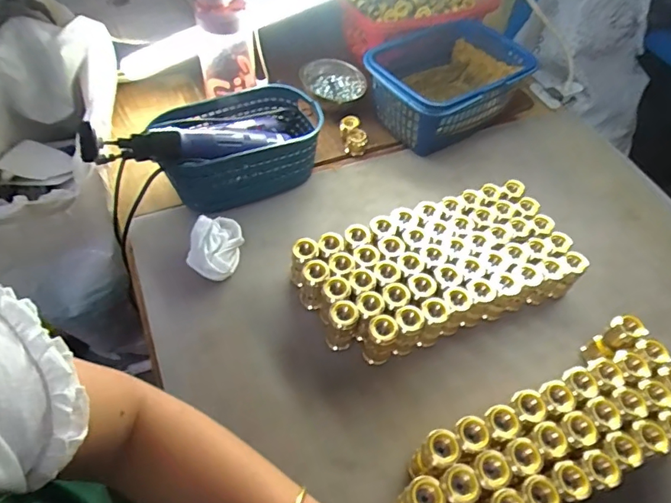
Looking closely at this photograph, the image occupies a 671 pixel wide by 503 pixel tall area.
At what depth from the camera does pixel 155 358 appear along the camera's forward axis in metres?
0.533

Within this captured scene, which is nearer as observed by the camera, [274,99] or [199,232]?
[199,232]

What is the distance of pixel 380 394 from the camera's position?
0.524 m

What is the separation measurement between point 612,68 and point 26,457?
1.309 meters

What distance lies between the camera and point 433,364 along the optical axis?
0.546 meters

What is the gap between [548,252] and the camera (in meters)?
0.581

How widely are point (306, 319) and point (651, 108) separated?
132.5 cm

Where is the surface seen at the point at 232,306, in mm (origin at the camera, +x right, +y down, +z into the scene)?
(-126, 67, 577)

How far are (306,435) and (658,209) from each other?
0.601 meters

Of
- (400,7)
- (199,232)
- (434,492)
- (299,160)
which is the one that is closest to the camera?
(434,492)

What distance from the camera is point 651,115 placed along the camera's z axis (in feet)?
4.512

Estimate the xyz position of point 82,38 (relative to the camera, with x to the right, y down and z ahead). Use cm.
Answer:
(-35.6, -30.0, 66.7)

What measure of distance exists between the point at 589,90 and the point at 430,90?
44.0cm

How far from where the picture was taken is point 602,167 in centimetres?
75.3

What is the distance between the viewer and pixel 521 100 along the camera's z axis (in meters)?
0.804

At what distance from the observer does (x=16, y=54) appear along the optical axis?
68.1 cm

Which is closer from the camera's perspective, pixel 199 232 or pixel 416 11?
pixel 199 232

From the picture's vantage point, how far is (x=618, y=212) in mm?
700

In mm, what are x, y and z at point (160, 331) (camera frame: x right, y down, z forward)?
(-203, 93, 549)

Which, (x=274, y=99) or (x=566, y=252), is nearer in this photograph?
(x=566, y=252)

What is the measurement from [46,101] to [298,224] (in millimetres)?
486

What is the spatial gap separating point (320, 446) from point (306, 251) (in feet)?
0.705

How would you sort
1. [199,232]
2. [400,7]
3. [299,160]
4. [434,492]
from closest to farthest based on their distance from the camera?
1. [434,492]
2. [199,232]
3. [299,160]
4. [400,7]
